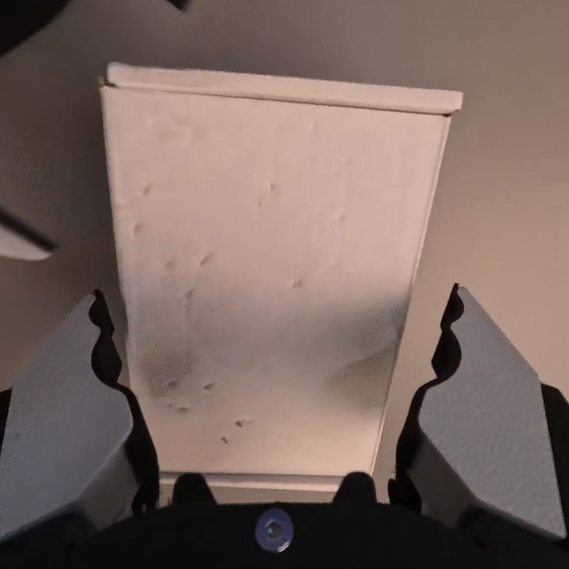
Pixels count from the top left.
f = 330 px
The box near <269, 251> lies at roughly 0.112 metres from the camera.
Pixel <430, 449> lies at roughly 0.064 metres from the camera.
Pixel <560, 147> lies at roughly 0.157 metres from the camera.
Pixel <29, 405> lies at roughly 0.072 metres from the camera.
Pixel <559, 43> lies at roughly 0.145 metres from the camera.
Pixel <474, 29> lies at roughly 0.143 metres from the camera.
